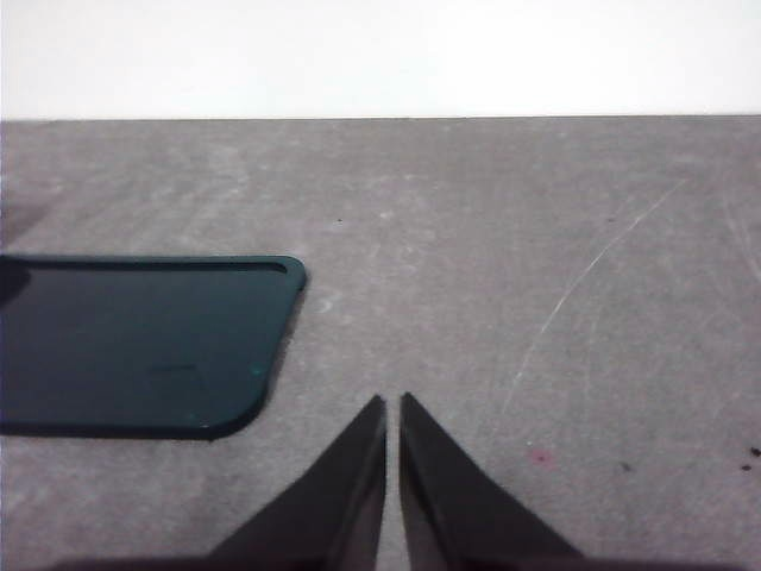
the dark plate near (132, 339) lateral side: left
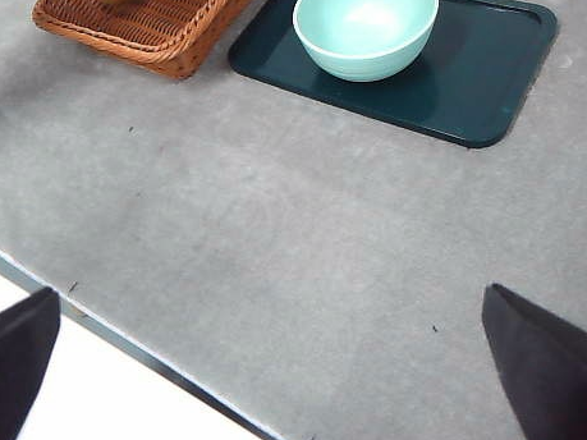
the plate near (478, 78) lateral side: right
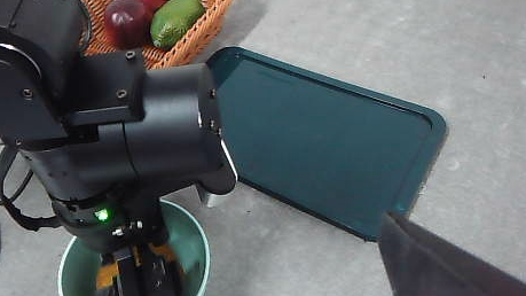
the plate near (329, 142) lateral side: right
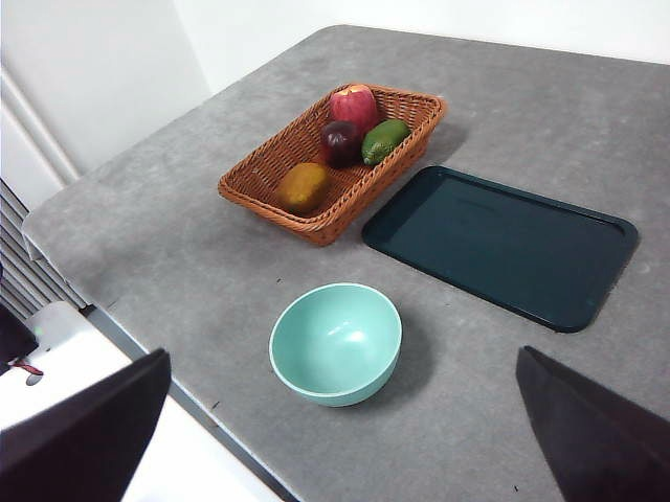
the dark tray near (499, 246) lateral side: right
